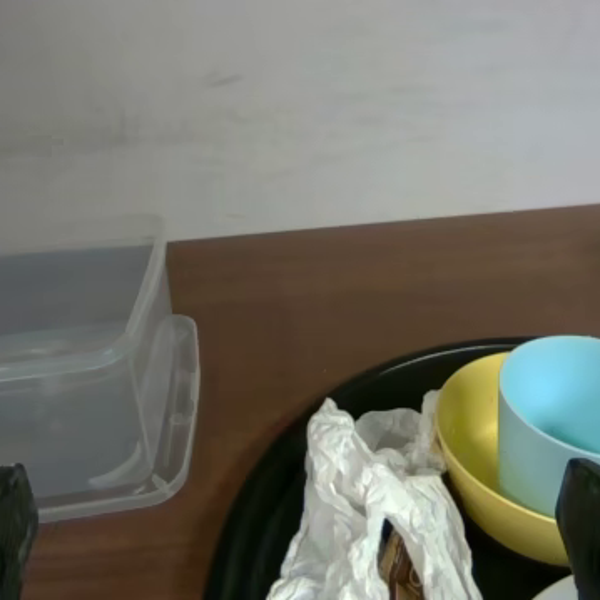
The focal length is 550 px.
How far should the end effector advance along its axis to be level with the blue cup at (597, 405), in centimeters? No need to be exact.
15 centimeters
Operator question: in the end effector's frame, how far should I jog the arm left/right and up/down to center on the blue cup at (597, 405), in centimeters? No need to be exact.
15 centimeters right, 9 centimeters down
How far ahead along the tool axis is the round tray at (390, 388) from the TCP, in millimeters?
228 millimeters
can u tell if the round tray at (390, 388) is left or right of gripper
Right
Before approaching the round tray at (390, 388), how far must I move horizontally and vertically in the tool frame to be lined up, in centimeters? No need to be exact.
6 centimeters right, 14 centimeters down
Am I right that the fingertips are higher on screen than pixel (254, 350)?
No
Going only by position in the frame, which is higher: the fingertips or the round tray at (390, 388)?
The round tray at (390, 388)
